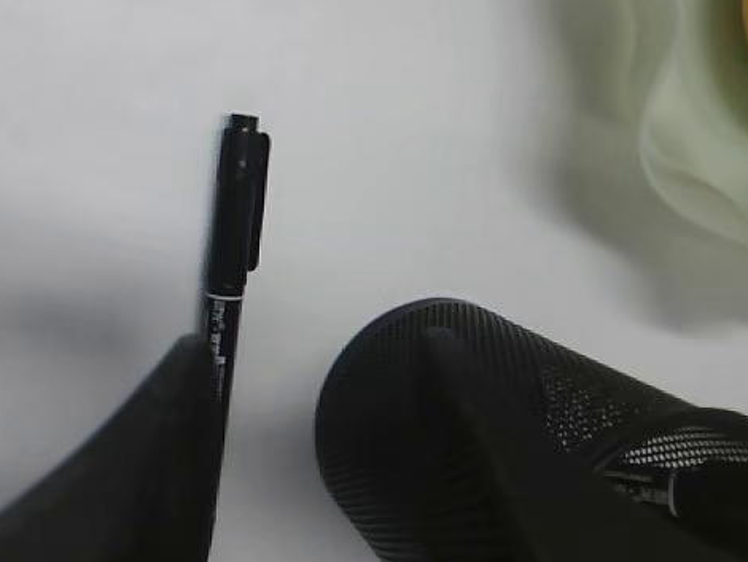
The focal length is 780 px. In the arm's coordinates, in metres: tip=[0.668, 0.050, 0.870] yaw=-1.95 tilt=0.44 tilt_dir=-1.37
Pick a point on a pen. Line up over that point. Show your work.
Pen: pixel (234, 247)
Going straight down, the gripper lands at: (178, 261)
Offset right in the image ~ 0.013 m
Offset up in the image ~ 0.005 m
Image right, in the arm's axes = (cos(yaw), sin(yaw)) = (cos(-1.95), sin(-1.95)) = (-0.370, -0.929)
Image up, in the arm's axes = (-sin(yaw), cos(yaw)) = (0.929, -0.370)
Move = offset right * image right + offset up * image up = 0.013 * (-0.370, -0.929) + 0.005 * (0.929, -0.370) = (0.000, -0.014) m
New position = tip + move = (0.668, 0.050) + (0.000, -0.014) = (0.668, 0.036) m
Distance to move = sqrt(0.000**2 + (-0.014)**2) = 0.014 m
Already lined up (within 0.02 m)? 0.014 < 0.02, so yes
